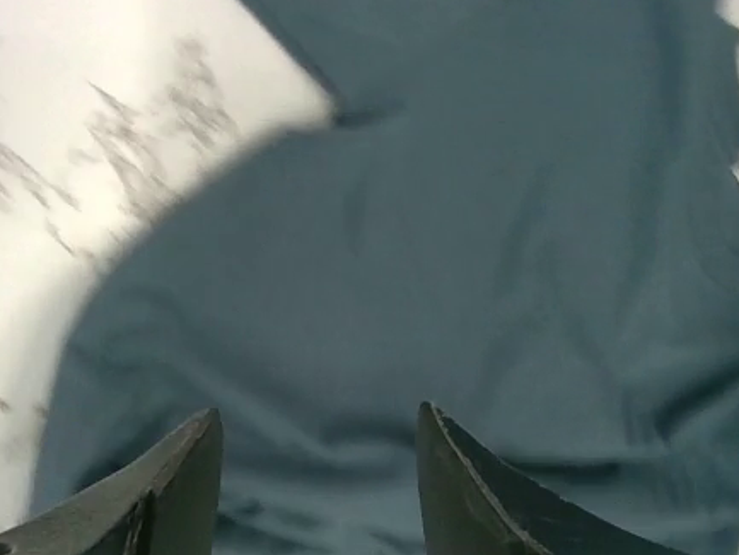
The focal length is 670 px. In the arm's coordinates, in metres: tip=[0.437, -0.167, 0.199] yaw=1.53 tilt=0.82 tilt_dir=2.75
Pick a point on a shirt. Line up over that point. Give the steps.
Shirt: at (502, 238)
Going straight down, the gripper lands at: (186, 336)
Offset right in the picture ≈ 0.180 m
Offset up in the picture ≈ 0.048 m
Picture right, in the arm's axes = (cos(yaw), sin(yaw)) = (cos(1.53), sin(1.53)) = (0.041, 0.999)
Picture up, in the arm's axes = (-sin(yaw), cos(yaw)) = (-0.999, 0.041)
Move = offset right · picture right + offset up · picture up = 0.180 · (0.041, 0.999) + 0.048 · (-0.999, 0.041) = (-0.041, 0.182) m
New position = tip + move = (0.437, -0.167) + (-0.041, 0.182) = (0.396, 0.015) m
Length of the move = √((-0.041)² + 0.182²) = 0.187 m
Lined up before moving (within 0.02 m)? 0.187 ≥ 0.02, so no
